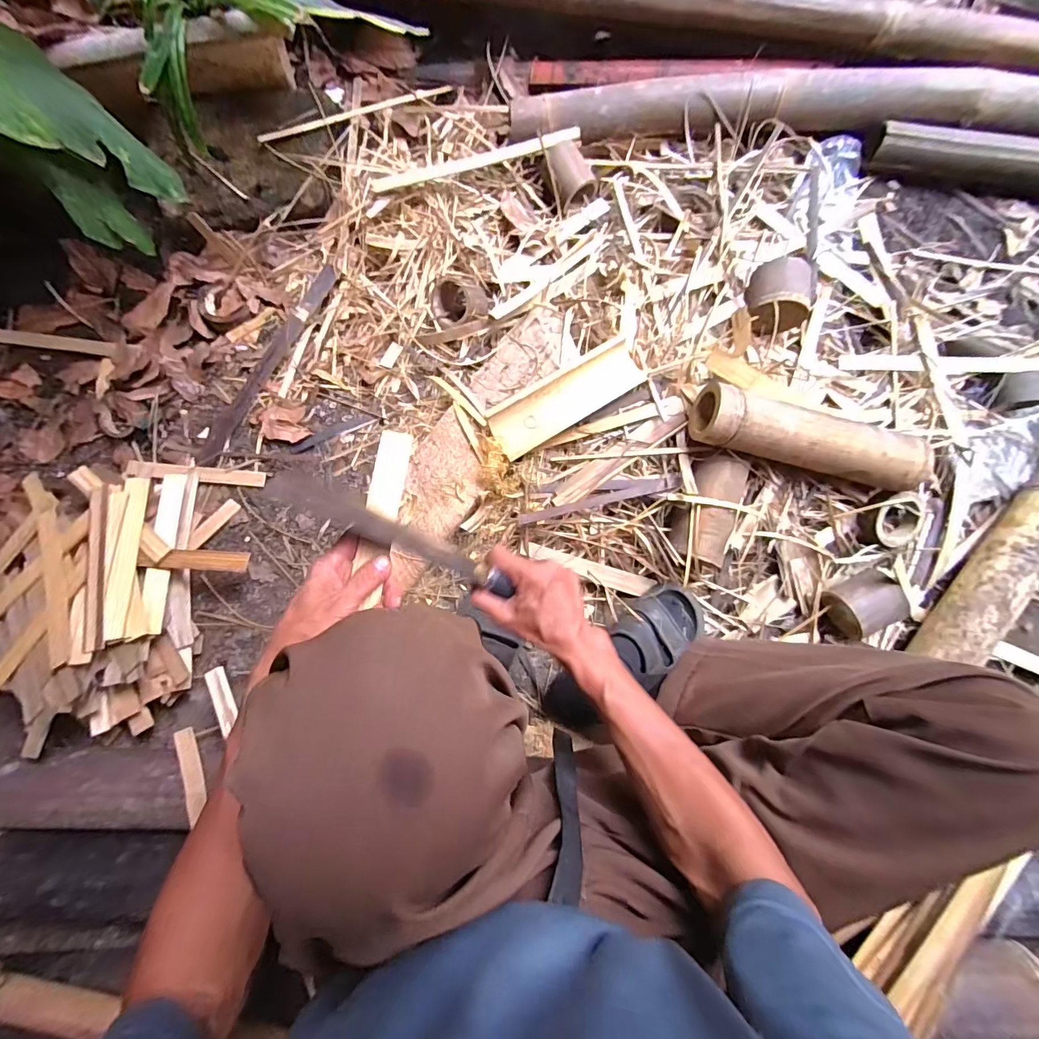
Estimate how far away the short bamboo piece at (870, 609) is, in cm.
63.1
